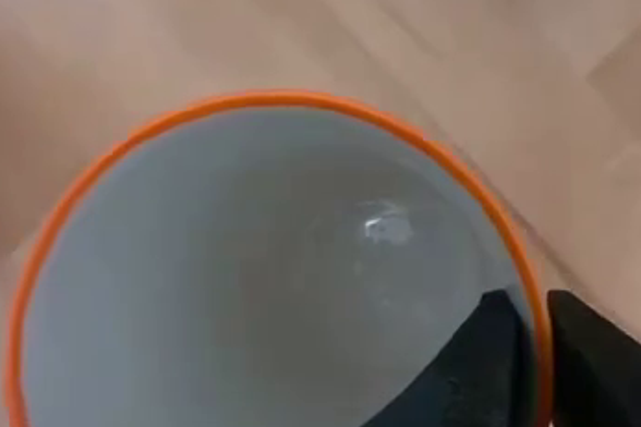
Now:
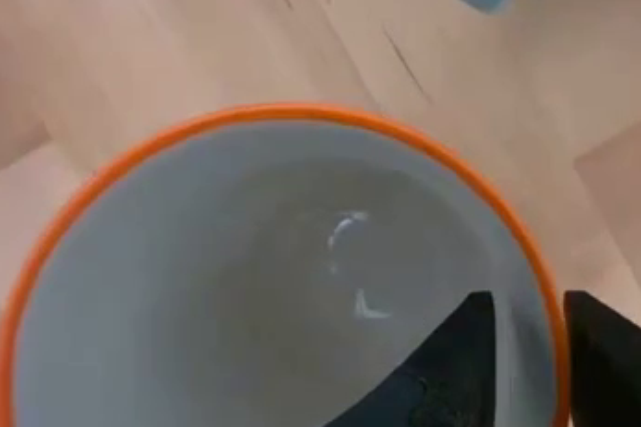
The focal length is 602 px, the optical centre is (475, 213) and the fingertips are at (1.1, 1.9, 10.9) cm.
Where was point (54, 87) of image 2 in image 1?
[91, 121]
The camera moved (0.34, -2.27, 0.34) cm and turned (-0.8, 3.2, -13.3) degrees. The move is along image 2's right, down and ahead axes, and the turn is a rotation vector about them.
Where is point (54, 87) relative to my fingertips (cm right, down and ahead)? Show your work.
In image 1: (91, 121)
Lens distortion: small
Corrected for the turn = (91, 121) rotated by (0.8, -3.2, 13.3) degrees = (75, 15)
Parallax in y = 15 − 87 = -72 px
Pixels from centre = 15 − 213 = -198 px
Depth = (focal length × move down − pixels from centre × move ahead) / parallax = (602 × (-2.27) − (-198) × 0.34) / (-72) = (-1366.54 − (-67.32)) / (-72) = -1299.22 / (-72) = 18.0 cm
Right of the camera = (x − centre x) × depth / focal length = (54 − 475) × 18.0 / 602 = -12.6 cm
Down from the camera = (y − centre y) × depth / focal length = (87 − 213) × 18.0 / 602 = -3.8 cm
From the fingertips = (right, down, depth) − fingertips = (-12.6, -3.8, 18.0) − (1.1, 1.9, 10.9) = (-13.7, -5.7, 7.1) cm
Would closing now pinch that exact spot? no
